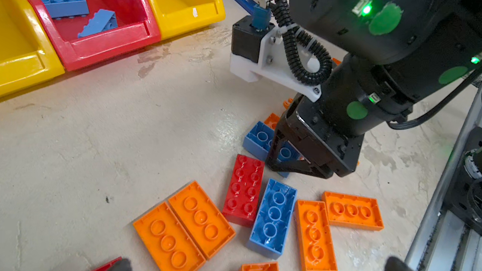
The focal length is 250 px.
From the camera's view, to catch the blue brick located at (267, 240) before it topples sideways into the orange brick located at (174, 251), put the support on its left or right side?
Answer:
Left.
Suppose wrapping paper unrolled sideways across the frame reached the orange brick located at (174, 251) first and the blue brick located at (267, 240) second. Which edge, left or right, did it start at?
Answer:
Left.
